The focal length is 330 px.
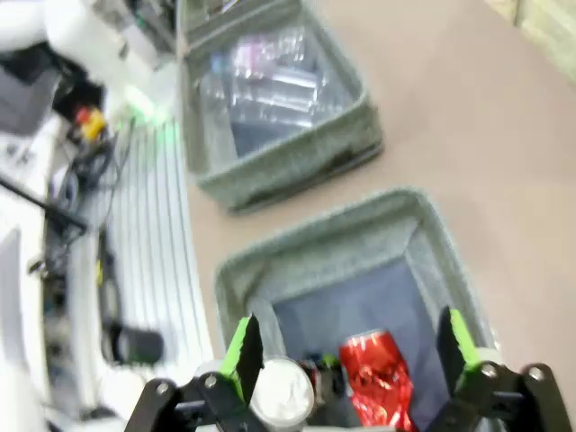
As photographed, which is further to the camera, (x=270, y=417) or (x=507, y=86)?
(x=507, y=86)

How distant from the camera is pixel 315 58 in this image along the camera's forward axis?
429 mm

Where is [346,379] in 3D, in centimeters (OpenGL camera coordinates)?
(6.1, -14.9, -29.2)

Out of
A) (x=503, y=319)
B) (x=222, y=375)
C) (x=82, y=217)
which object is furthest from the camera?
(x=82, y=217)

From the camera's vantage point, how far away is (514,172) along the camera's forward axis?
1.006 feet

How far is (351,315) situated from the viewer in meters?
0.326

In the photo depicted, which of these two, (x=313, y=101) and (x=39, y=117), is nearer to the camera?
(x=313, y=101)

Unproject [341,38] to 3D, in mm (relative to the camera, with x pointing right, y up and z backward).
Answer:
(93, 299, -460)

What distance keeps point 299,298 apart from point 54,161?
32.54 inches

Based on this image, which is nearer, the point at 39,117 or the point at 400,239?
the point at 400,239

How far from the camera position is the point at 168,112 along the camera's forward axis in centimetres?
76.4

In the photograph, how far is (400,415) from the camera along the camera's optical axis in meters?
0.245

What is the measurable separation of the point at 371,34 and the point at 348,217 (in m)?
0.336

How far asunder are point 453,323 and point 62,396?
2.660 ft

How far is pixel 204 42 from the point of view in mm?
450

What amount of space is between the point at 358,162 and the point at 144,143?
58.9cm

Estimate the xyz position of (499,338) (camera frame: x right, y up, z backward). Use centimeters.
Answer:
(21.5, -11.2, -26.3)

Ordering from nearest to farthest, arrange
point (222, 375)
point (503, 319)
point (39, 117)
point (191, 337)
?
point (222, 375) < point (503, 319) < point (191, 337) < point (39, 117)

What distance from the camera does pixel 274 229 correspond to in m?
0.395

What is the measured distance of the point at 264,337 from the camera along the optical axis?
0.349 metres

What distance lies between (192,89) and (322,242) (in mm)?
314

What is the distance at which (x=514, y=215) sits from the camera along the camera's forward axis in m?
0.294

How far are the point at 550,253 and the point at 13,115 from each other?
3.496m
